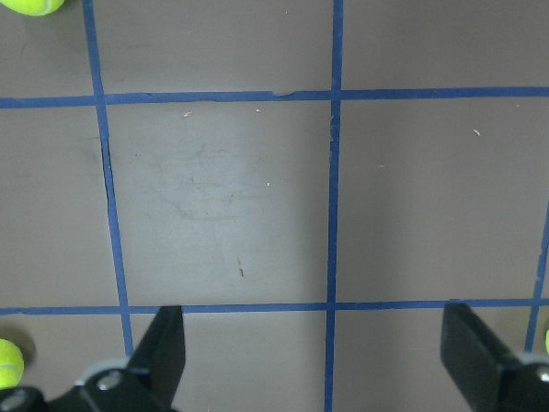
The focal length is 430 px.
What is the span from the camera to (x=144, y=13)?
41.7 centimetres

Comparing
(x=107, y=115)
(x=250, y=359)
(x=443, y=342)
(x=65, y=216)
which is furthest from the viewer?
(x=250, y=359)

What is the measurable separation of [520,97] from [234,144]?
298mm

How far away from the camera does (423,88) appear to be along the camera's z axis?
43.4 cm

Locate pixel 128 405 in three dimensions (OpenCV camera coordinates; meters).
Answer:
(-0.031, 0.042, 0.090)

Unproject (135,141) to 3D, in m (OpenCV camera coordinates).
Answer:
(-0.144, -0.067, 0.449)

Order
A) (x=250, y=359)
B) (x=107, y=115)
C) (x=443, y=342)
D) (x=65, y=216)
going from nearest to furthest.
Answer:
(x=443, y=342)
(x=107, y=115)
(x=65, y=216)
(x=250, y=359)

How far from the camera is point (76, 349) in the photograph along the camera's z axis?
516 millimetres

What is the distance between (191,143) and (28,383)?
0.363 m

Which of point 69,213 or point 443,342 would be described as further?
point 69,213

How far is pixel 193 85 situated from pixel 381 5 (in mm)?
199

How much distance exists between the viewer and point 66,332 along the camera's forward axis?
51.0cm

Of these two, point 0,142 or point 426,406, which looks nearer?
point 0,142

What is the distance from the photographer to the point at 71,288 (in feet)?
1.622

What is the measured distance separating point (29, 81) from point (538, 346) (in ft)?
2.106

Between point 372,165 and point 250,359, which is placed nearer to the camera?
point 372,165

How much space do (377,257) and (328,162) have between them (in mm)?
123

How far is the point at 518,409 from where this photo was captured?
3.22 inches

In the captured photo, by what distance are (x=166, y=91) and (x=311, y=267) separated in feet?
0.798

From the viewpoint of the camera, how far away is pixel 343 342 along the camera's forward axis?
0.513 metres

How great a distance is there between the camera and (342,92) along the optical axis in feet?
1.428

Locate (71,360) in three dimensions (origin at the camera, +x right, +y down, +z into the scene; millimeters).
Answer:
(-245, 187, 520)

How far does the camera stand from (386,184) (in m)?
0.461
